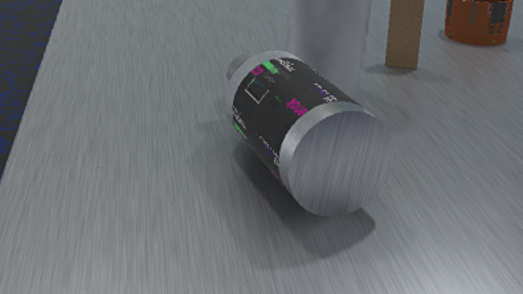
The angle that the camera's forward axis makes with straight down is 65 deg.
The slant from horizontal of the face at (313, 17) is 88 deg.
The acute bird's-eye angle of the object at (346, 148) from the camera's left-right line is 69 deg.
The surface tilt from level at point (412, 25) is 90 deg.
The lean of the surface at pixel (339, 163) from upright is 0 deg.
